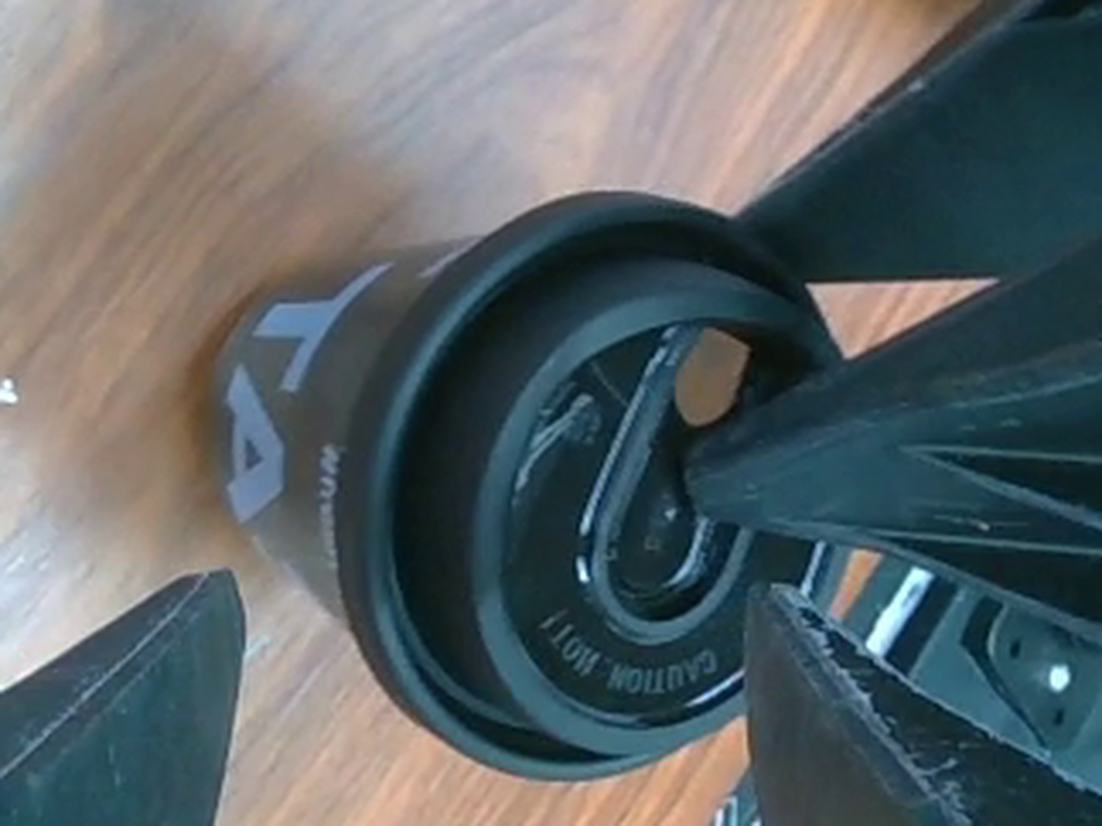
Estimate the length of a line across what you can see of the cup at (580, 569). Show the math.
Actual span ≈ 7.9 cm
Edge pixels: (472, 239), (644, 761)
Span in the image = √((644 - 472)² + (761 - 239)²) = 550 px
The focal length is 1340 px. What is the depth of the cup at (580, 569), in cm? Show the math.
Distance from the camera = focal length · actual span / span in the image = 1340 · 7.9 / 550 = 19.2 cm
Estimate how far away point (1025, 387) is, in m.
0.144
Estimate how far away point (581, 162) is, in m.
0.309
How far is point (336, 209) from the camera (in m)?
0.272
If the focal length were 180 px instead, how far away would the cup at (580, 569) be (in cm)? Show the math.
Distance from the camera = focal length · actual span / span in the image = 180 · 7.9 / 550 = 2.6 cm
